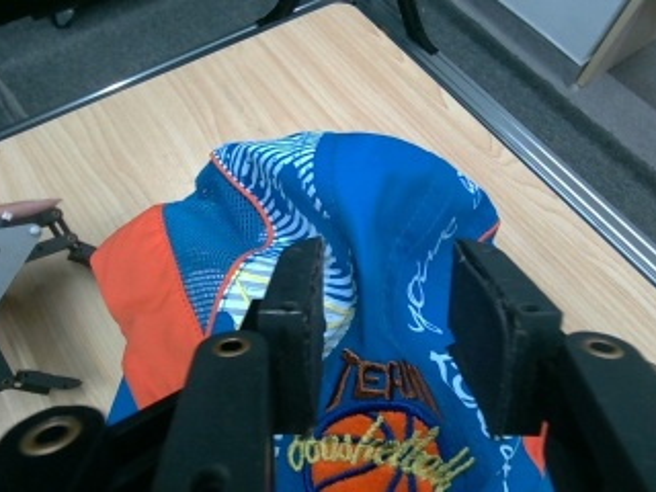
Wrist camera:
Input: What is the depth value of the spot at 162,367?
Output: 13.9 centimetres.
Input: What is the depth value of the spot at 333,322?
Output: 11.5 centimetres.
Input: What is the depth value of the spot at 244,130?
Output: 47.6 centimetres.
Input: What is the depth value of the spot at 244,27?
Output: 144.2 centimetres.
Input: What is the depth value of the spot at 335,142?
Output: 13.5 centimetres.
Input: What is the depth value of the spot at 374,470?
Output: 9.9 centimetres.
